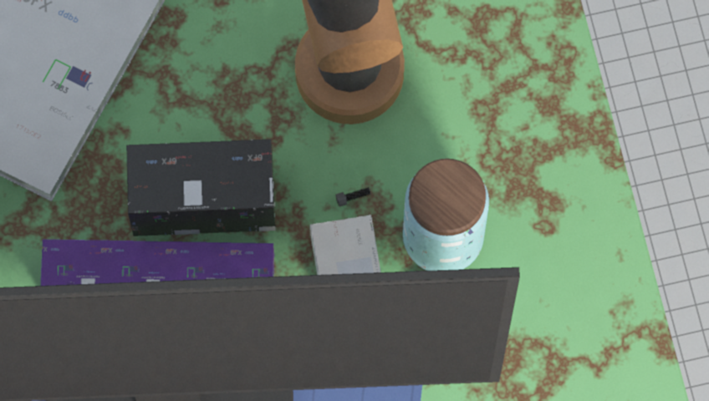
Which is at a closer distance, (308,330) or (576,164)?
(308,330)

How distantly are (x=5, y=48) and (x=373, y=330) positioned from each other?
552mm

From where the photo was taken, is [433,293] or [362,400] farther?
[362,400]

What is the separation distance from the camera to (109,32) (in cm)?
301.0

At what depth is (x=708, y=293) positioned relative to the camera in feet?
12.949

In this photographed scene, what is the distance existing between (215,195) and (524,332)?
0.998ft

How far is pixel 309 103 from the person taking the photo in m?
2.997

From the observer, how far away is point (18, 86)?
299.6 cm

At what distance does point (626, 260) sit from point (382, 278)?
53.0 centimetres

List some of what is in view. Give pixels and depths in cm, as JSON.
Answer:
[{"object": "jar", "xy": [445, 215], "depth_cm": 284.7}]

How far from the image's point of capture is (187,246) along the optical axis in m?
2.938

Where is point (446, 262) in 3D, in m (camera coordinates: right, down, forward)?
(0.081, 0.055, 2.929)

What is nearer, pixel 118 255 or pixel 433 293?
pixel 433 293

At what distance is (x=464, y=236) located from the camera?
2861mm

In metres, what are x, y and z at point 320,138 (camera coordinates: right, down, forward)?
(-0.031, -0.057, 3.007)

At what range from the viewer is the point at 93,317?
2.559 meters

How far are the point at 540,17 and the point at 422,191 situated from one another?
0.890 feet

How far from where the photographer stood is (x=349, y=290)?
2.513 metres
